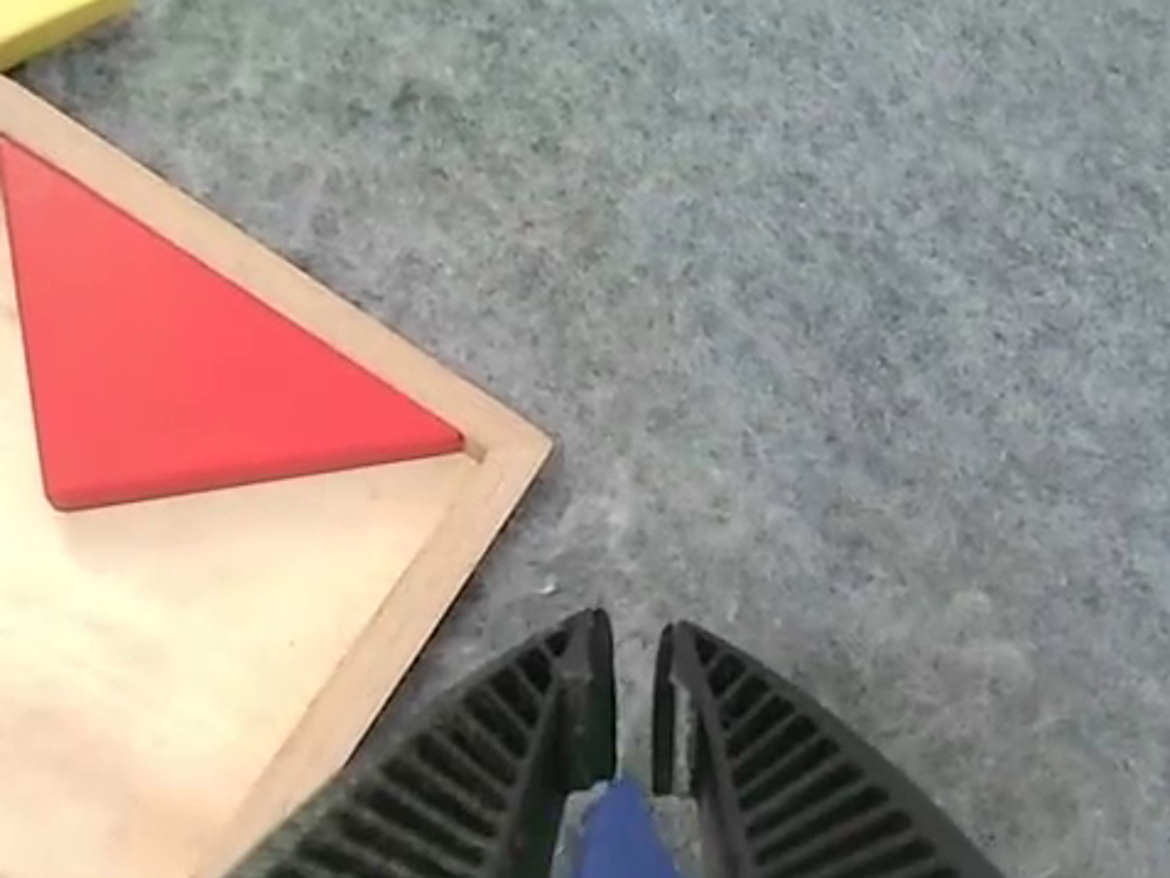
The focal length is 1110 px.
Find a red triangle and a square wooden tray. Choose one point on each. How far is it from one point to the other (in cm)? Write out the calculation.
Red triangle: pixel (172, 386), depth ≈ 19.2 cm
Square wooden tray: pixel (138, 680), depth ≈ 18.2 cm
Offset across the image ≈ 4.9 cm
Depth offset = 19.2 - 18.2 = 1.0 cm
Distance = sqrt(offset across the image^2 + depth offset^2) = sqrt(4.9^2 + 1.0^2) = 5.0 cm
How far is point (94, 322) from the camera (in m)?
0.191
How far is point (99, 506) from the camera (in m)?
0.187
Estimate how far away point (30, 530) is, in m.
0.184
